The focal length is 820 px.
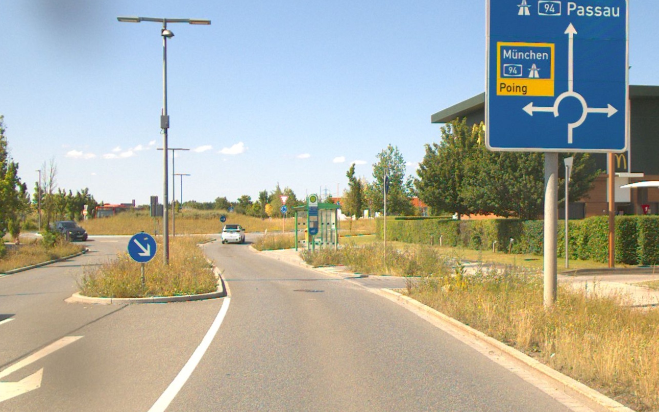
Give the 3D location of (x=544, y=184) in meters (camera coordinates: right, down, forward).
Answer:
(8.83, -0.87, 33.54)

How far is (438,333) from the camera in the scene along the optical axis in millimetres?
11958

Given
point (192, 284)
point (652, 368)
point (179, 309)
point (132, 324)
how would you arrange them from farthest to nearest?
point (192, 284), point (179, 309), point (132, 324), point (652, 368)

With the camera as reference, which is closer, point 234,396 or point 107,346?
point 234,396

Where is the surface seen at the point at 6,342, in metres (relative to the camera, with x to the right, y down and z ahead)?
(-4.35, 1.76, 11.29)

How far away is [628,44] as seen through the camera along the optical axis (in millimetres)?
14021

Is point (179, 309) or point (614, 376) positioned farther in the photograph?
point (179, 309)

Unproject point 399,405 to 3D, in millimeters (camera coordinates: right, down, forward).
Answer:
(618, 1670, 7208)

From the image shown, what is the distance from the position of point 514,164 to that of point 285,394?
27.6 metres

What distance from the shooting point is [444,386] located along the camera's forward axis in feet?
26.7

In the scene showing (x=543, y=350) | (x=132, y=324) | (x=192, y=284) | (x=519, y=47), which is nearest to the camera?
(x=543, y=350)

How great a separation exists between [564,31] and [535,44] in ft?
1.75

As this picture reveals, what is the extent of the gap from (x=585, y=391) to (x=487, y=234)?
3220 cm

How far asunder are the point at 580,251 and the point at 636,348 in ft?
74.5

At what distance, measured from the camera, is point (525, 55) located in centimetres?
1394

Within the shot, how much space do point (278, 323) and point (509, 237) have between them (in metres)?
24.1

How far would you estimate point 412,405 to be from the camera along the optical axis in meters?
7.19

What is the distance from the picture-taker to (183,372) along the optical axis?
868 cm

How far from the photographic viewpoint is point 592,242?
28.9m

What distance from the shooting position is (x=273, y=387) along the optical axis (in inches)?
313

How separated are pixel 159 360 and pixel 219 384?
1635 millimetres

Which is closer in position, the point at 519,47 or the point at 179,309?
the point at 519,47

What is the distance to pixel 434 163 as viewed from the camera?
4445cm
